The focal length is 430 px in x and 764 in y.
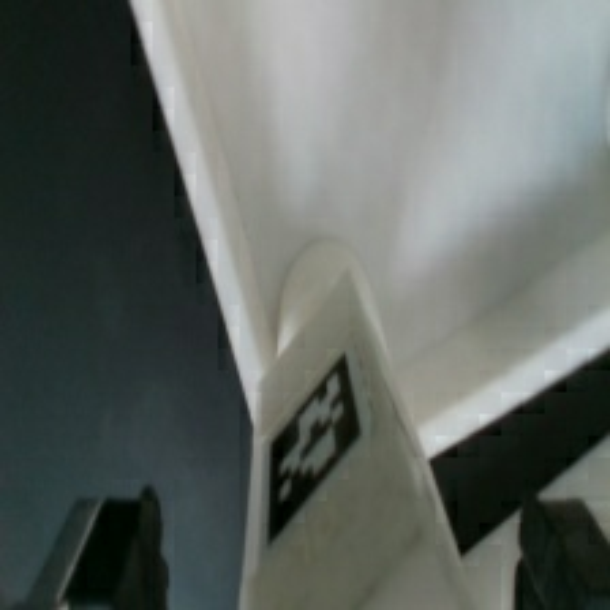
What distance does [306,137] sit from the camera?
0.461ft

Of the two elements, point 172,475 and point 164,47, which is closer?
point 164,47

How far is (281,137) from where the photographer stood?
0.460ft

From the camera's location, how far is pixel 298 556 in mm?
71

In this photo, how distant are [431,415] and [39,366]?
0.140 meters

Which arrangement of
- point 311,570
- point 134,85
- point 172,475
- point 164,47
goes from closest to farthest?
point 311,570, point 164,47, point 134,85, point 172,475

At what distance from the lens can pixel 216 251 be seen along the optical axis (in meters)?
0.125

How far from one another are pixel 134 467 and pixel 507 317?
140 millimetres

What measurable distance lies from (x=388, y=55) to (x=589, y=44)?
64mm

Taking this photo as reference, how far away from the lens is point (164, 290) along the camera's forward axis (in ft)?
0.497

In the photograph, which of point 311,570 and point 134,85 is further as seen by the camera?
point 134,85

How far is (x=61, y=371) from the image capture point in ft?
0.513

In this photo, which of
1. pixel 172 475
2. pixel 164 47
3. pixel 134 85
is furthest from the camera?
pixel 172 475

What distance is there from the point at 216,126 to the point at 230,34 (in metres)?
0.017

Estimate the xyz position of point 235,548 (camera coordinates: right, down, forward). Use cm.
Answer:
(-2.9, 5.5, 17.0)

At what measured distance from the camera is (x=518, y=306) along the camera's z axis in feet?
0.497

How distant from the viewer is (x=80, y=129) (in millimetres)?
142

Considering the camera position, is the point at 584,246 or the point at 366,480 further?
the point at 584,246

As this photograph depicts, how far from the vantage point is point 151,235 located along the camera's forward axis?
14.8 cm

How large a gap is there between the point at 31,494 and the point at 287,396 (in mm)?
122

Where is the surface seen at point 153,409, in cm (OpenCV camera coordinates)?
(-5.8, 2.3, 15.9)

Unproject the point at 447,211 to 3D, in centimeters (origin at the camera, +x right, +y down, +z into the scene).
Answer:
(4.7, -1.7, 14.5)
